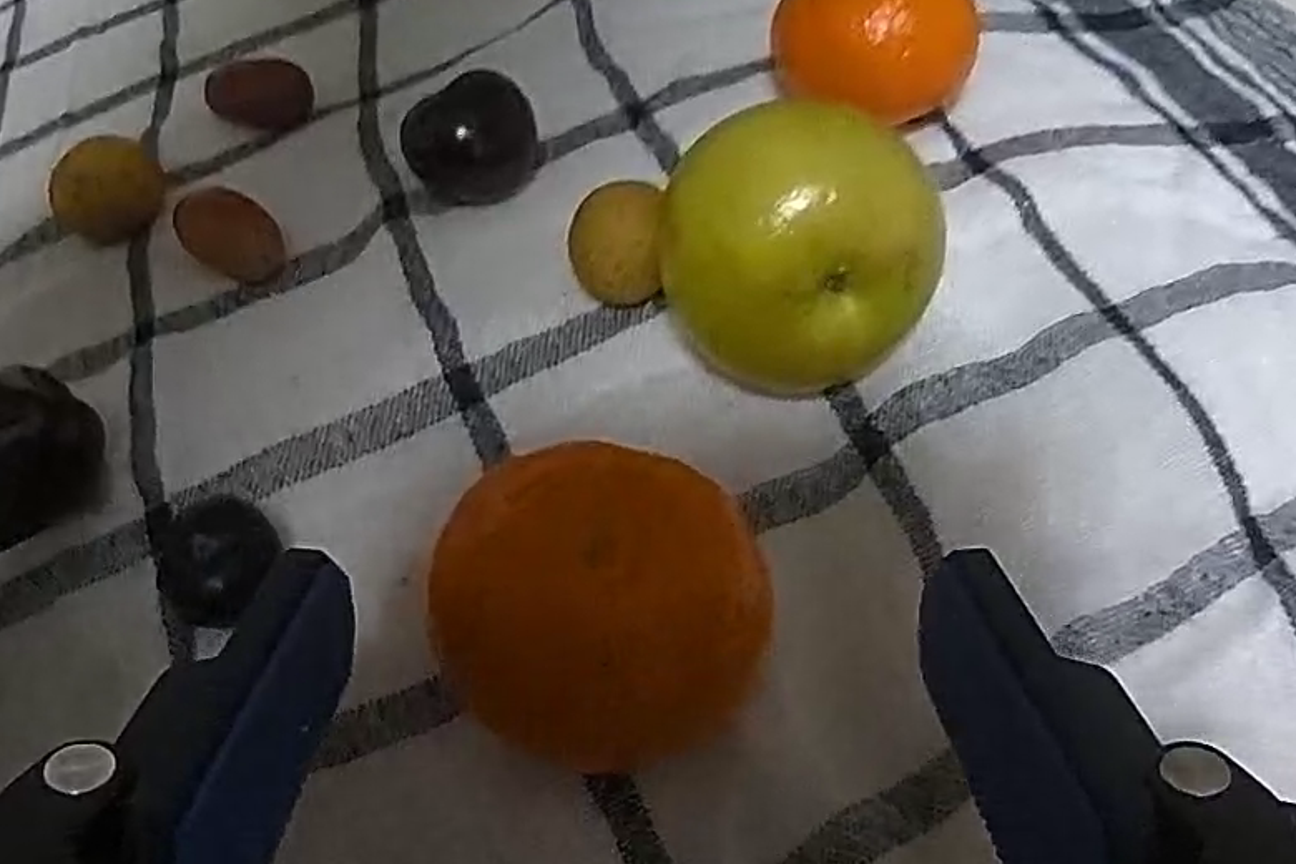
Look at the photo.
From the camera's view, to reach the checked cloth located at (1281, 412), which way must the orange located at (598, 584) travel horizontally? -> right
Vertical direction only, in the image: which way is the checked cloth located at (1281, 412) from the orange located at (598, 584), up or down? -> up
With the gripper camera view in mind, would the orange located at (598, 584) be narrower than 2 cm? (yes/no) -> no
